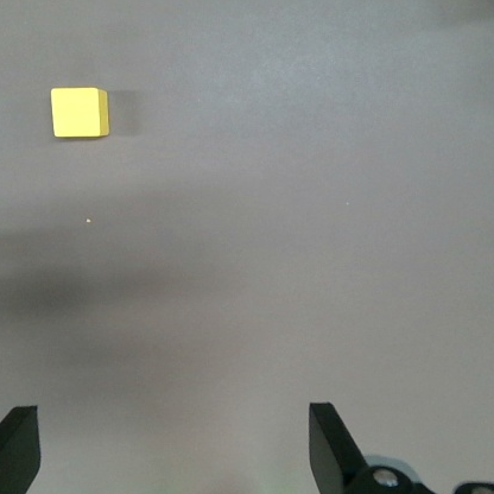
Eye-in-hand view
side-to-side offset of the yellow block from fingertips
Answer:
Left: 0.117 m
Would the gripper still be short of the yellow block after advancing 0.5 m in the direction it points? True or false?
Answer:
False
